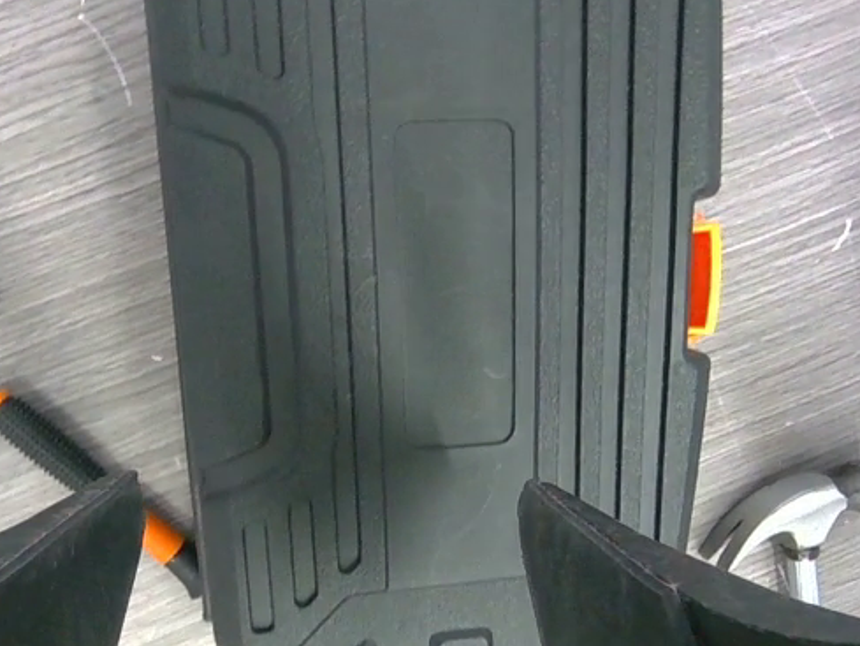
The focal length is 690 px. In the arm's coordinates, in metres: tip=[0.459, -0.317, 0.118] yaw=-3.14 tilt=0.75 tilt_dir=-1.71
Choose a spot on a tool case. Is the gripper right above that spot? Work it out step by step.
Tool case: at (431, 187)
Where the gripper would land: (317, 462)
Offset right in the image ≈ 0.026 m
Offset up in the image ≈ 0.067 m
Image right, in the arm's axes = (cos(yaw), sin(yaw)) = (cos(-3.14), sin(-3.14)) = (-1.000, -0.002)
Image up, in the arm's axes = (-sin(yaw), cos(yaw)) = (0.002, -1.000)
Move = offset right × image right + offset up × image up = 0.026 × (-1.000, -0.002) + 0.067 × (0.002, -1.000) = (-0.026, -0.067) m
New position = tip + move = (0.459, -0.317) + (-0.026, -0.067) = (0.433, -0.384) m
Length of the move = √((-0.026)² + (-0.067)²) = 0.072 m
Lined up (within 0.02 m)? 0.072 ≥ 0.02, so no
